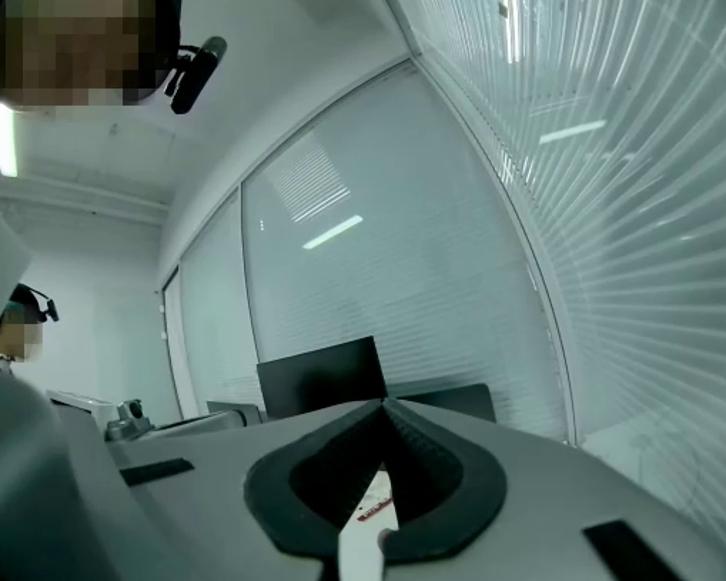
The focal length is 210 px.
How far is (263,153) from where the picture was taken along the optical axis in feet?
3.810

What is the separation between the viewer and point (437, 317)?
0.624 m

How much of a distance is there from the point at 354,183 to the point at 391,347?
638mm

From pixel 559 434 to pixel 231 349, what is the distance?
63.84 inches

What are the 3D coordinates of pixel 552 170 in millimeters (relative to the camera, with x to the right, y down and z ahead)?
(449, -296, 364)

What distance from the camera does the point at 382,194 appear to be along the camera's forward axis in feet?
2.413

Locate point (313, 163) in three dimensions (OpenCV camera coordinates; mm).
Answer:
(-246, -603, 938)

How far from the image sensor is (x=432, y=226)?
640mm

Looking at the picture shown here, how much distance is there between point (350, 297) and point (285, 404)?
46.6 cm

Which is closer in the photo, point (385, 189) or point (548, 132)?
point (548, 132)

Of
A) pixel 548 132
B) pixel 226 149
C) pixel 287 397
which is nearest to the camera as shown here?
pixel 548 132

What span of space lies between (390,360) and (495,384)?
0.342 m

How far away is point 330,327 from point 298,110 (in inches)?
49.93

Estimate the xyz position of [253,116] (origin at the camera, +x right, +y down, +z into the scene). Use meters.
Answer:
(-0.892, -1.361, 1.348)

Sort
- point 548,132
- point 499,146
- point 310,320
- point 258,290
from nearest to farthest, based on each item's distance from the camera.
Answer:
1. point 548,132
2. point 499,146
3. point 310,320
4. point 258,290

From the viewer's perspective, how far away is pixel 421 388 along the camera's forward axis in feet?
2.095

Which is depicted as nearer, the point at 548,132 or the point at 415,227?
the point at 548,132

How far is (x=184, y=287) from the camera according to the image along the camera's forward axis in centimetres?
177.9

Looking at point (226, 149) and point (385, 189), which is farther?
point (226, 149)

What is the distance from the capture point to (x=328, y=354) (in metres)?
0.605

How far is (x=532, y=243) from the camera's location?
466 mm

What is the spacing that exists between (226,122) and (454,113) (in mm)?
2108

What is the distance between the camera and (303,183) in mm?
960
